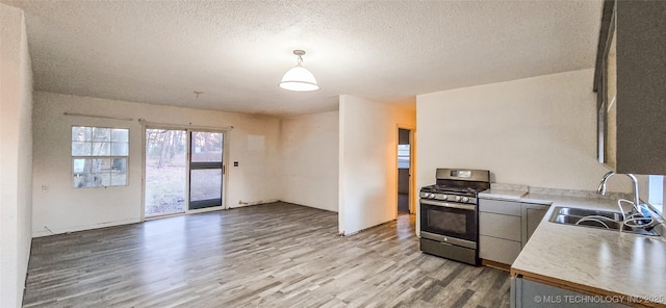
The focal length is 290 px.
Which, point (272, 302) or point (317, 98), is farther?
point (317, 98)

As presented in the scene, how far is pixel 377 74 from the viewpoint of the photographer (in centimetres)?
355

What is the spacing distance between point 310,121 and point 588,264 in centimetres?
628

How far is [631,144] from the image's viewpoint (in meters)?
0.99

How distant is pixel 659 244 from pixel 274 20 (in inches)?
111

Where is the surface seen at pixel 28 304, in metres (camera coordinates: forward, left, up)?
(2.57, 2.73, -1.35)

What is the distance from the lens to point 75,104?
4.95m

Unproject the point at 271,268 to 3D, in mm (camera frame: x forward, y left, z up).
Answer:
(3391, 734, -1363)

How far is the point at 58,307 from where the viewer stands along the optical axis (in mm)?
2535

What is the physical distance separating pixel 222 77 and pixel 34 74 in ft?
7.62

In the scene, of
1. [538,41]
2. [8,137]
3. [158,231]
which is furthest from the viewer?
[158,231]

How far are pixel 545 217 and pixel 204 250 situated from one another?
4.01 metres

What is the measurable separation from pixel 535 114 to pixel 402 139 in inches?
187

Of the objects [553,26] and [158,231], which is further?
[158,231]

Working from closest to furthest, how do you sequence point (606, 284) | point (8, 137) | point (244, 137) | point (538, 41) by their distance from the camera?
point (606, 284) → point (8, 137) → point (538, 41) → point (244, 137)

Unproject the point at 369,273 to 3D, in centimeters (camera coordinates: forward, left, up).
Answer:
(329, -42, -137)

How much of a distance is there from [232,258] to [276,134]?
4733 millimetres

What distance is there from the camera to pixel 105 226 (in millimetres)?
5238

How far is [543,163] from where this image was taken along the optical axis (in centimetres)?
354

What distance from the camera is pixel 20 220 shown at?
2.34m

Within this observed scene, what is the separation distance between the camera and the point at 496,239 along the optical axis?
337 cm

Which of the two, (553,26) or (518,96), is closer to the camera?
(553,26)

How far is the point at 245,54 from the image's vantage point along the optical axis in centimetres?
290
